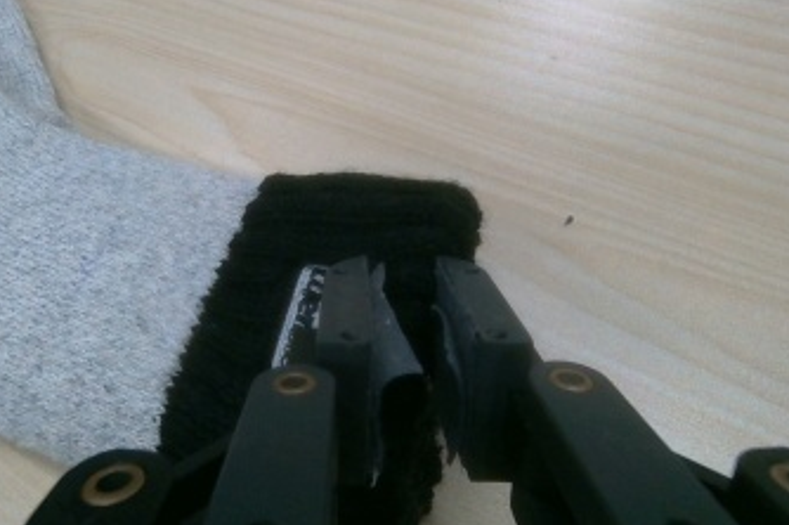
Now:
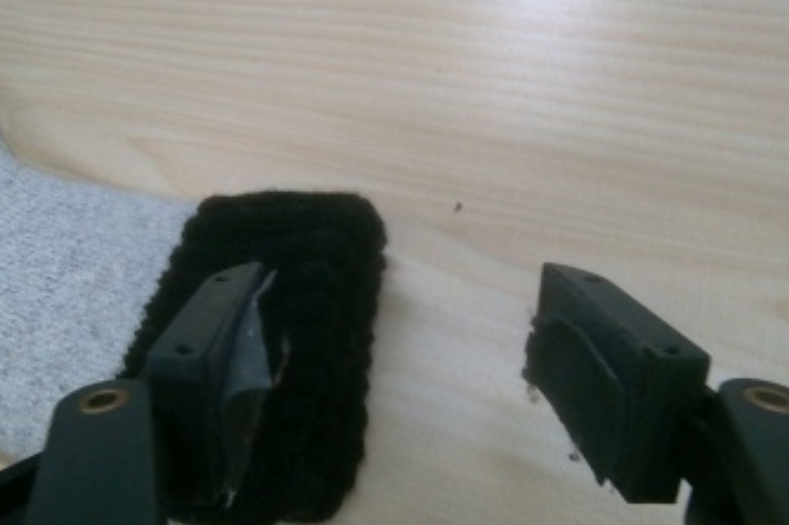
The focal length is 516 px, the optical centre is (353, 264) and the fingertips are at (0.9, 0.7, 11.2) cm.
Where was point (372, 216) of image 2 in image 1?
[476, 216]
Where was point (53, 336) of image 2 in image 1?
[92, 327]
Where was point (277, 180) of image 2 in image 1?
[362, 161]
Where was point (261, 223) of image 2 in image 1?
[344, 213]
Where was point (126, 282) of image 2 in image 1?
[177, 269]
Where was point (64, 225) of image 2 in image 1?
[100, 197]
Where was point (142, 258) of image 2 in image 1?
[195, 243]
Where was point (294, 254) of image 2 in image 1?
[387, 254]
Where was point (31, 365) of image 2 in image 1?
[69, 359]
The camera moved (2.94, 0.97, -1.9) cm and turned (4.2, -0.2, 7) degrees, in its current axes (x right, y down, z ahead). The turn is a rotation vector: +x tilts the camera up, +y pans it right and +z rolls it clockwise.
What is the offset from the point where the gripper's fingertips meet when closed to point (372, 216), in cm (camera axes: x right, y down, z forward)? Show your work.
Same point in image 1: (476, 216)
Lens distortion: small
Without the rotation = (476, 216) rotated by (-4.2, 0.2, -7) degrees = (473, 239)
Parallax in x = 473 - 372 = 101 px
Pixels from centre = 473 - 353 = 120 px
Depth = (focal length × move right - pixels from centre × move ahead) / parallax = (516 × 2.94 - 120 × (-1.9)) / 101 = (1517.04 - (-228)) / 101 = 1745.04 / 101 = 17.3 cm
Right of the camera = (x - centre x) × depth / focal length = (372 - 353) × 17.3 / 516 = 0.6 cm
Down from the camera = (y - centre y) × depth / focal length = (216 - 264) × 17.3 / 516 = -1.6 cm
Offset = (right, down, depth) - fingertips = (0.6, -1.6, 17.3) - (0.9, 0.7, 11.2) = (-0.3, -2.3, 6.1) cm
Would the fingertips close on that exact spot? no
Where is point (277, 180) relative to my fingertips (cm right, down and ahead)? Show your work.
Same point in image 1: (362, 161)
Lens distortion: small
Without the rotation = (362, 161) rotated by (-4.2, 0.2, -7) degrees = (354, 199)
Parallax in x = 354 - 277 = 77 px
Pixels from centre = 354 - 353 = 1 px
Depth = (focal length × move right - pixels from centre × move ahead) / parallax = (516 × 2.94 - 1 × (-1.9)) / 77 = (1517.04 - (-1.9)) / 77 = 1518.94 / 77 = 19.7 cm
Right of the camera = (x - centre x) × depth / focal length = (277 - 353) × 19.7 / 516 = -2.9 cm
Down from the camera = (y - centre y) × depth / focal length = (180 - 264) × 19.7 / 516 = -3.2 cm
Offset = (right, down, depth) - fingertips = (-2.9, -3.2, 19.7) - (0.9, 0.7, 11.2) = (-3.8, -3.9, 8.5) cm
Would the fingertips close on that exact spot? no
